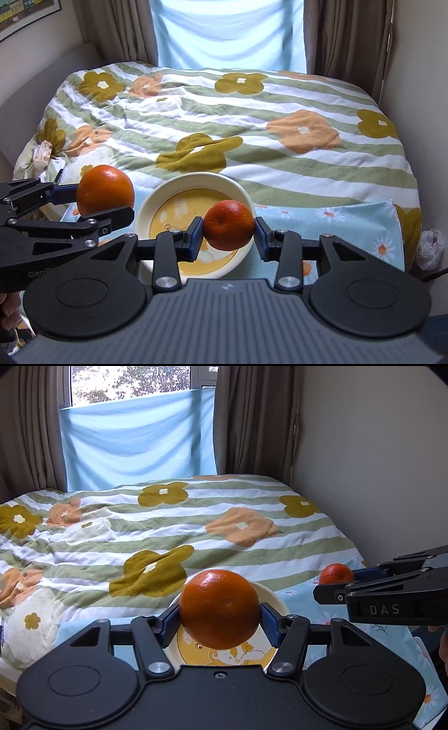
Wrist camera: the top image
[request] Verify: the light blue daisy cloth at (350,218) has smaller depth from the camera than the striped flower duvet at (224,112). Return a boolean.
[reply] True
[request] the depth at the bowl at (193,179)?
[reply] 38.1 cm
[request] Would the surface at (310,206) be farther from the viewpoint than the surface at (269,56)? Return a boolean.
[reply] False
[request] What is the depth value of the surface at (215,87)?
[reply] 102.0 cm
